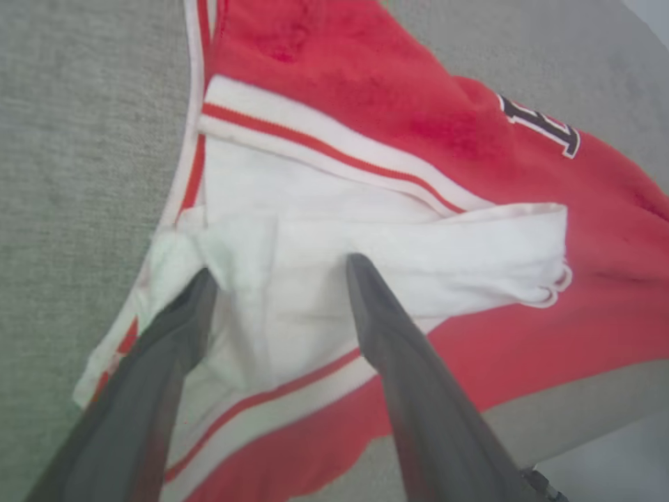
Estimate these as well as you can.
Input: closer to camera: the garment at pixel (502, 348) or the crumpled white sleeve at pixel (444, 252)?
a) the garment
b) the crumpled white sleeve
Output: b
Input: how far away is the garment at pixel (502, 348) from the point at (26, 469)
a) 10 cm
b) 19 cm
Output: b
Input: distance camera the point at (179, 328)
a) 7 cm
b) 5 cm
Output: a
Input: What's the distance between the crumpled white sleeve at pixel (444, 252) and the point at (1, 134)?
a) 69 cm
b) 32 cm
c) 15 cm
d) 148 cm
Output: c
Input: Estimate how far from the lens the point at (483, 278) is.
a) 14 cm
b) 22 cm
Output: a
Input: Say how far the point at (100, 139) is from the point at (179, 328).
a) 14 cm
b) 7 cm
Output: b
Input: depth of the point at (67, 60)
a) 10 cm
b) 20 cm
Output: a
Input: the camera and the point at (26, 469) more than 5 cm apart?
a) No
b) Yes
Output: b
